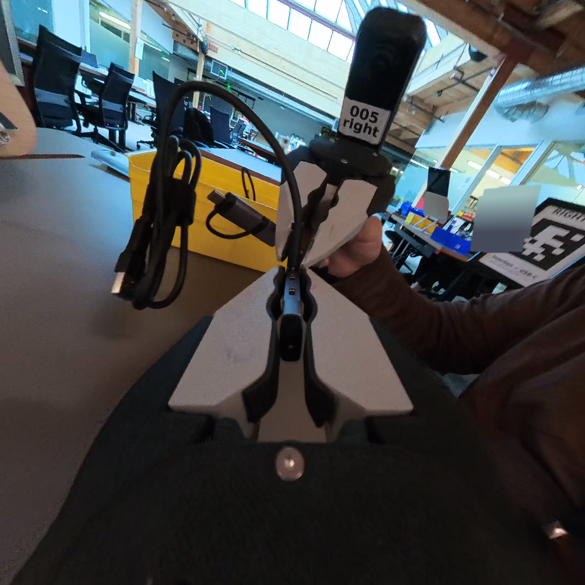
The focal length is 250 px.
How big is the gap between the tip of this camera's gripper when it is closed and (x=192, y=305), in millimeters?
162

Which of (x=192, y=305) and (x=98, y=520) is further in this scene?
(x=192, y=305)

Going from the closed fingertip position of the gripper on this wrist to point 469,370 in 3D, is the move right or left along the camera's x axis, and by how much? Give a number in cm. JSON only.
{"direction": "right", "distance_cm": 28.7}

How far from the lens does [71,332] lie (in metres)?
0.191

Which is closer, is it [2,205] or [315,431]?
[315,431]

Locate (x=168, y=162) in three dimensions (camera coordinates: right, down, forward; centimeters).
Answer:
(-7.1, -7.5, 14.1)

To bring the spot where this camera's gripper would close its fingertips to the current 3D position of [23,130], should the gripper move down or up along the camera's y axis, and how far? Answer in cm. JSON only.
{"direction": "up", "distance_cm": 16.3}

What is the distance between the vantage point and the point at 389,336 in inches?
3.40

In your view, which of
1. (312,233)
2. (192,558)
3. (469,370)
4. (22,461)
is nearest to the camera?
(192,558)

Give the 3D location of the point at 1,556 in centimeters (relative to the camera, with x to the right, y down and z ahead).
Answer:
(-11.9, 10.7, 10.0)

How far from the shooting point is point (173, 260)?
1.080 ft

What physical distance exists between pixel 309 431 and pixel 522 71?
18.397ft

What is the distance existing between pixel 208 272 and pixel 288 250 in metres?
0.226

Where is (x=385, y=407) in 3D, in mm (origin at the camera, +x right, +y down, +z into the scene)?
(24, 30, 64)

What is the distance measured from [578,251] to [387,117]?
902mm

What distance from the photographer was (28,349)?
17.0 cm

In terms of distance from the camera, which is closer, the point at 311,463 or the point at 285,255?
the point at 311,463

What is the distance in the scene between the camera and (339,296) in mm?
106

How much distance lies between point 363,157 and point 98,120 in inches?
157.59

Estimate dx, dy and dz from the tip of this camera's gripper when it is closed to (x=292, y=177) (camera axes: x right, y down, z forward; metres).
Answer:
(0.000, -0.049, -0.016)

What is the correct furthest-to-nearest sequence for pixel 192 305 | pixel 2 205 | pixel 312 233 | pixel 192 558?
pixel 2 205 → pixel 192 305 → pixel 312 233 → pixel 192 558

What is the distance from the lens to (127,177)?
0.530 metres

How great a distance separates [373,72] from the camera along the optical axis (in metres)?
0.176

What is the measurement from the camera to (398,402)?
0.214 ft

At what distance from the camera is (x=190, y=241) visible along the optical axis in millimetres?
350

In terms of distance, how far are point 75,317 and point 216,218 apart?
0.192m

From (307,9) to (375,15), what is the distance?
710.0cm
